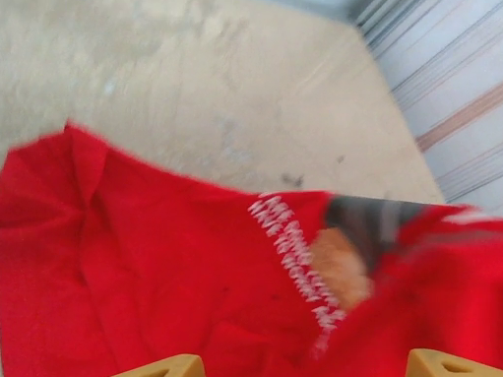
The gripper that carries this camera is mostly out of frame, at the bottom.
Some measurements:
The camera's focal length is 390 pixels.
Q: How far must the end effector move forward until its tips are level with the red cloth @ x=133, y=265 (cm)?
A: about 17.2 centimetres
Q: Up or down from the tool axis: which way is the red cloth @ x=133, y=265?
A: down
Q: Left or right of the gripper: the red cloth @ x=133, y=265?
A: left
